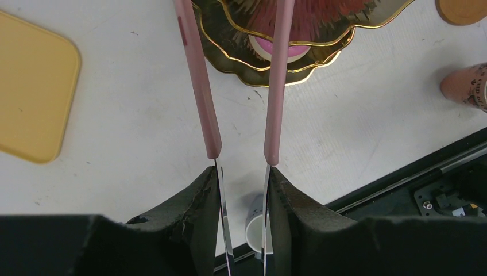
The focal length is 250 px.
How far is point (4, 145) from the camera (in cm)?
42.5
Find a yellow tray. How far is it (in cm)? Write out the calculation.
Location: (39, 56)
Endpoints: (40, 28), (40, 163)
Apparent size = 163 - 28 = 135 px
Physical size ≈ 22.3 cm
Distance = focal length × physical size / apparent size = 250 × 22.3 / 135 = 41.3 cm
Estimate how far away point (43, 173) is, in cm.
44.1
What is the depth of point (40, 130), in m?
0.42
